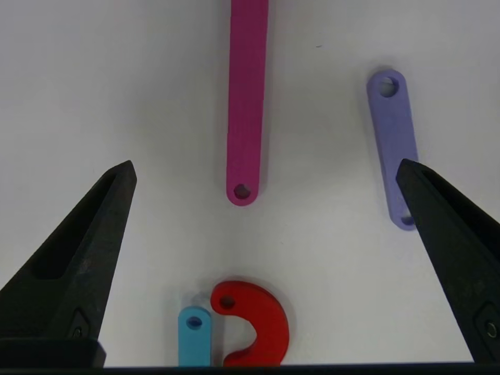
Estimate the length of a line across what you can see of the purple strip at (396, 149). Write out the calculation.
True size ~ 2.0 cm
Edge pixels: (378, 153), (416, 146)
Apparent size = sqrt((416 - 378)**2 + (153 - 146)**2) = 39 px
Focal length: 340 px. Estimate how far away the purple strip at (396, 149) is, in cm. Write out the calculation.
Depth = focal length * true size / apparent size = 340 * 2.0 / 39 = 17.4 cm
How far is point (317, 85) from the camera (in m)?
0.175
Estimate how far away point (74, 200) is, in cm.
19.6
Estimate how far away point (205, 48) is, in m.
0.174
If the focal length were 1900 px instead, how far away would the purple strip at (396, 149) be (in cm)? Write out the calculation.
Depth = focal length * true size / apparent size = 1900 * 2.0 / 39 = 97.4 cm
